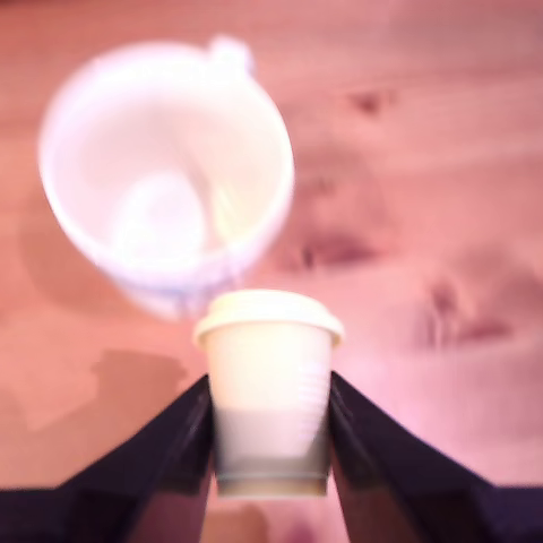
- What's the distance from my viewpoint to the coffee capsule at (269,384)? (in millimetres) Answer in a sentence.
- The coffee capsule at (269,384) lies at roughly 110 millimetres from the camera.
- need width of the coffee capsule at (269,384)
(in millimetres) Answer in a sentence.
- The coffee capsule at (269,384) measures 27 millimetres across.
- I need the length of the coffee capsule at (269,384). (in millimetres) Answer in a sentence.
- Lengthwise, the coffee capsule at (269,384) comes in at around 43 millimetres.
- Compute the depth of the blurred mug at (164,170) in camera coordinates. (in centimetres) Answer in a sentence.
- The camera is separated from the blurred mug at (164,170) by 24.7 centimetres.
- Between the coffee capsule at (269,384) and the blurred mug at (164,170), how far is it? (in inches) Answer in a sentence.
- The actual distance between the blurred mug at (164,170) and the coffee capsule at (269,384) is close to 6.3 inches.
